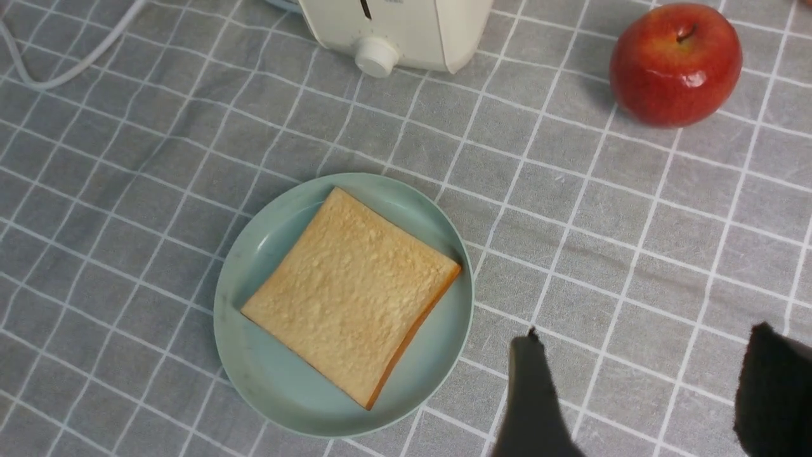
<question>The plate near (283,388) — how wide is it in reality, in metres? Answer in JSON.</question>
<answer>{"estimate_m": 0.19}</answer>
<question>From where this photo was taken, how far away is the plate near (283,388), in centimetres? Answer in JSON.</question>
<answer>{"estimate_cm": 41}</answer>
